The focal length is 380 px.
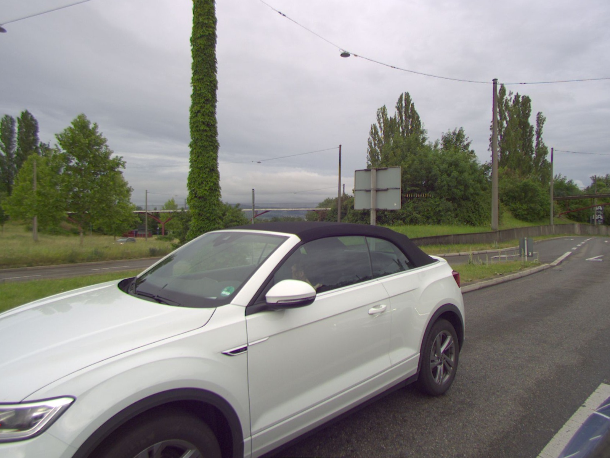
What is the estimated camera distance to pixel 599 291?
29.4 feet

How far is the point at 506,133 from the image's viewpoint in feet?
217

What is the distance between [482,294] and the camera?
8469 mm

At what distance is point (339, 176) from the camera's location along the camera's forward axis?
140ft

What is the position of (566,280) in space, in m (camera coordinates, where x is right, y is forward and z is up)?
(7.42, 10.83, -1.41)

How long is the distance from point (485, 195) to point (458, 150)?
17.0 feet

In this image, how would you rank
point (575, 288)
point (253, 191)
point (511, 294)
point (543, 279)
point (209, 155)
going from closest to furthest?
1. point (511, 294)
2. point (575, 288)
3. point (543, 279)
4. point (209, 155)
5. point (253, 191)

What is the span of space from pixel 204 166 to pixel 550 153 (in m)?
68.7

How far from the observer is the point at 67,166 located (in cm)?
2862

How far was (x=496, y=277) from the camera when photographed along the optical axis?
10.3 metres

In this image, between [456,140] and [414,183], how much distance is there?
24.3ft

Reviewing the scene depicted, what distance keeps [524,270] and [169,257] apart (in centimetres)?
1217

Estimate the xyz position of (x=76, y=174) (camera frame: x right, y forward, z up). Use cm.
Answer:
(-1911, 3135, 436)

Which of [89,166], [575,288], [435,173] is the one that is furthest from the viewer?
[435,173]

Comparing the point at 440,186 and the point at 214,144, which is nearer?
the point at 214,144

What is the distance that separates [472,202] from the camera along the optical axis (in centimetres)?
3293

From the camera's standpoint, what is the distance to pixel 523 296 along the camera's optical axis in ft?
27.0

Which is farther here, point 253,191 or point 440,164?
point 440,164

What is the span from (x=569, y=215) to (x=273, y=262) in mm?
85728

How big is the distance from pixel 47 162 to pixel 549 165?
235ft

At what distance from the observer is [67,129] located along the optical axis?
29.4 m

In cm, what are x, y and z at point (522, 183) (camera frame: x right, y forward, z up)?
(2620, 4576, 531)

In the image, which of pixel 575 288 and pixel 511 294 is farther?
pixel 575 288
